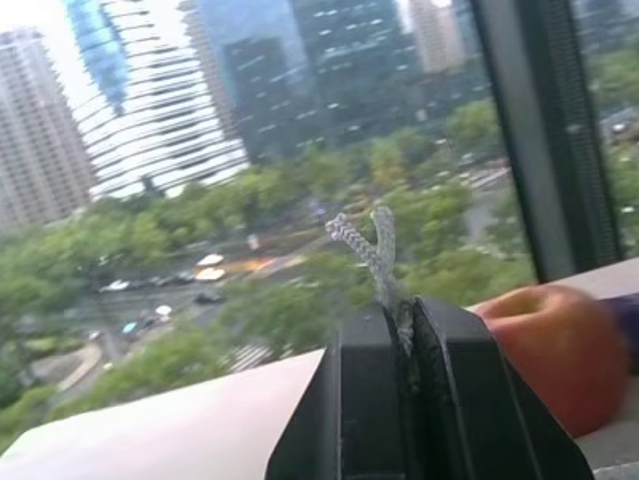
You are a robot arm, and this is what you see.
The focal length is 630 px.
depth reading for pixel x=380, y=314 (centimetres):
9
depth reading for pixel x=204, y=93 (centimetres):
108
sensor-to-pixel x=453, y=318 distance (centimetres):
8
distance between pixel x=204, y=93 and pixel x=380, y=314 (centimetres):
104
